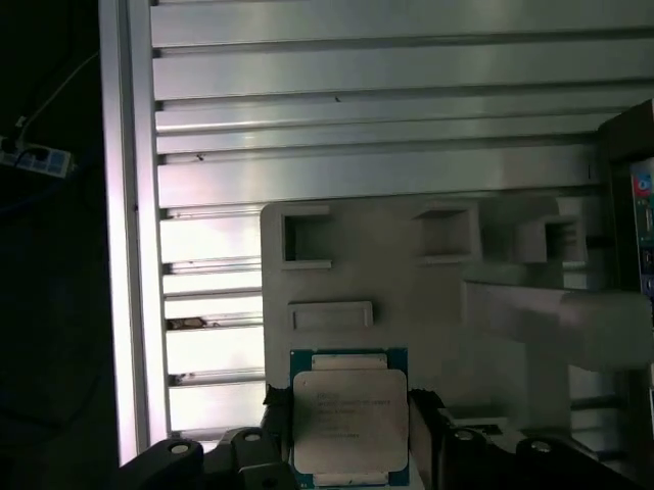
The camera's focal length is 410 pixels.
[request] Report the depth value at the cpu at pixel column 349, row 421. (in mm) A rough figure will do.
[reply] 149
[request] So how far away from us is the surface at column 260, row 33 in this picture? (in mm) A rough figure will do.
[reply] 300
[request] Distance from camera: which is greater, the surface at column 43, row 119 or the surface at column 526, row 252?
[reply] surface at column 43, row 119
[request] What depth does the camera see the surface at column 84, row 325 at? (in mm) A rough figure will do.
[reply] 1076
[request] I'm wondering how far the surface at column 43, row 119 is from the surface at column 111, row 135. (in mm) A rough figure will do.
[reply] 1048
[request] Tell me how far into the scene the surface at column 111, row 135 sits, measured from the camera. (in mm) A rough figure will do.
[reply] 292
